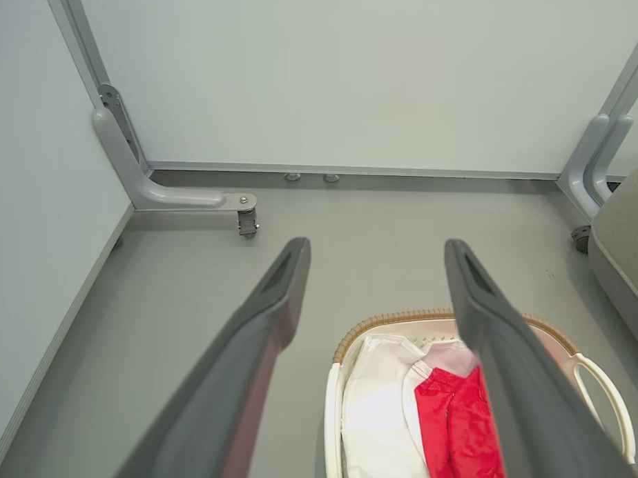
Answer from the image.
Input: Which sits in front relative to the camera, the surface at (89, 147) or the surface at (444, 402)?
Output: Looks like the surface at (444, 402).
Input: Which sits in front relative to the camera, the surface at (27, 53) or the surface at (522, 74)?
Output: Looks like the surface at (27, 53).
Input: Which sits in front relative to the camera, the surface at (24, 254) or the surface at (623, 73)?
Output: Looks like the surface at (24, 254).
Input: Determine the distance from the surface at (623, 73) to the surface at (27, 53). (in inches)
Output: Somewhere around 37.1 inches.
Input: Please report the distance between the lens and the surface at (337, 465). (in inches)
Output: I'd say 11.6 inches.
Input: Can you estimate how far the surface at (89, 147) is from the surface at (522, 74), in inches?
Output: My estimate is 28.8 inches.
